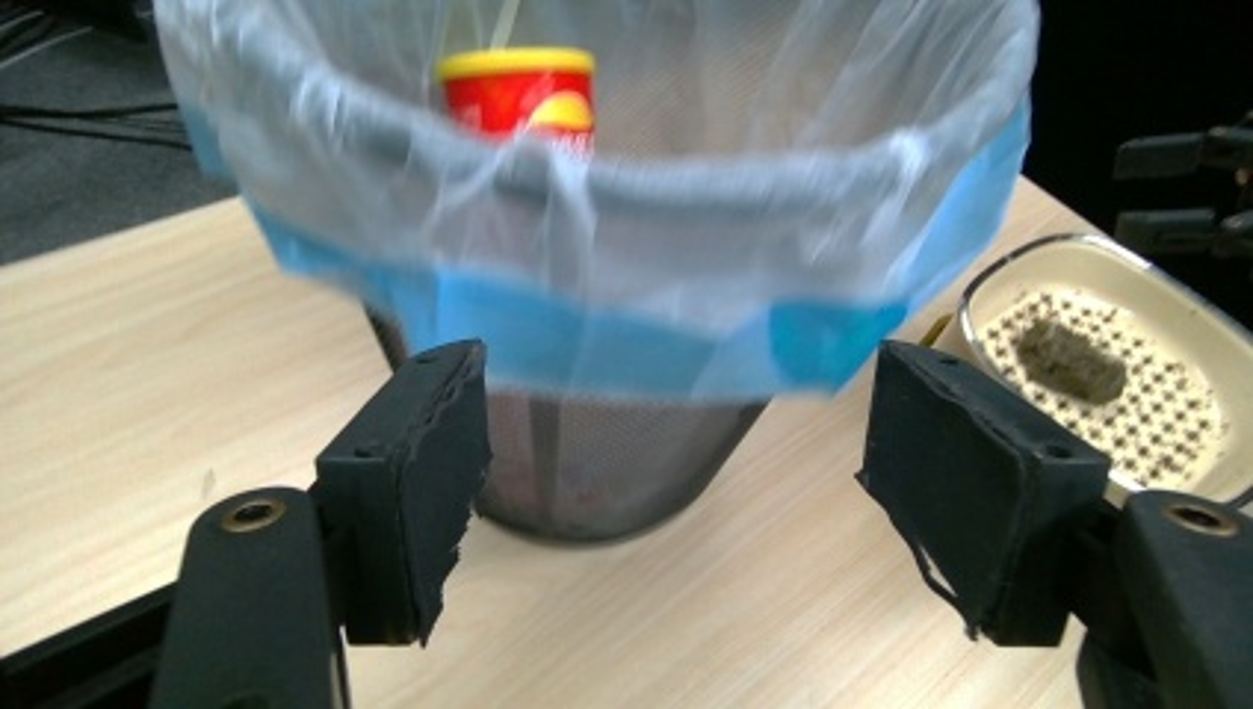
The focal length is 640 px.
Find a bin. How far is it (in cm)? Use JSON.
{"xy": [592, 444], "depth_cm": 24.8}
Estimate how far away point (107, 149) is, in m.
1.340
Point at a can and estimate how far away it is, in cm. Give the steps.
Position in the image: (518, 98)
Edge pixels: (447, 100), (592, 100)
Apparent span = 592 − 447 = 145 px
Real span ≈ 6.0 cm
Distance from the camera = focal length × real span / apparent span = 640 × 6.0 / 145 = 26.5 cm
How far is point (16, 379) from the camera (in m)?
0.370
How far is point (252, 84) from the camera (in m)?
0.133
